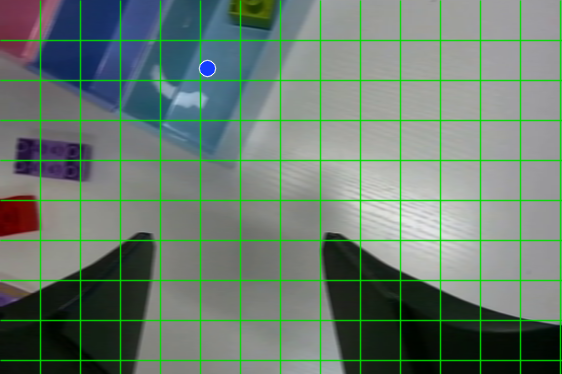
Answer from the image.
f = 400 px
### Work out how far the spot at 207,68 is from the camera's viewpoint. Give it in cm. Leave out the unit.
32.3

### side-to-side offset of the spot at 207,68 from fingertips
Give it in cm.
2.5 to the left

